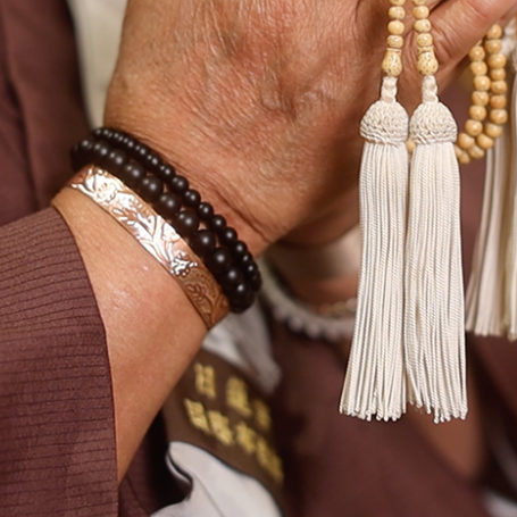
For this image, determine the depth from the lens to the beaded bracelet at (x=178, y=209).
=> 0.574 meters.
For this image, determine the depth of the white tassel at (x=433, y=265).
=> 0.548 meters.
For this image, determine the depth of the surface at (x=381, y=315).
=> 0.550 meters.
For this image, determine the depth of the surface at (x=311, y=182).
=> 0.595 meters.
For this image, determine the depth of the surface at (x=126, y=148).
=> 0.581 meters.
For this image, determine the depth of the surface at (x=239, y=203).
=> 0.588 meters.
